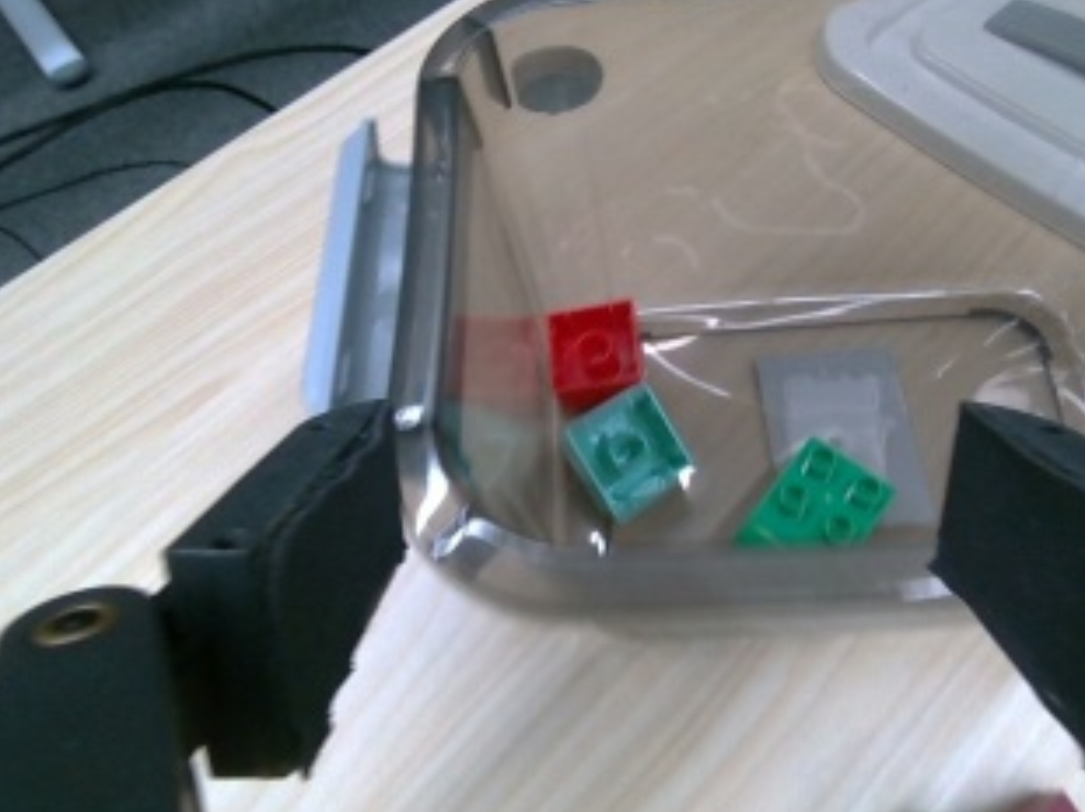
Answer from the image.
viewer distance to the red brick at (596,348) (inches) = 11
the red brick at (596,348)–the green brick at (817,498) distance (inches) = 4
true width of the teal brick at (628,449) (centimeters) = 3
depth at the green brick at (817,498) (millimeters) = 239
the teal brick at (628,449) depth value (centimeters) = 26
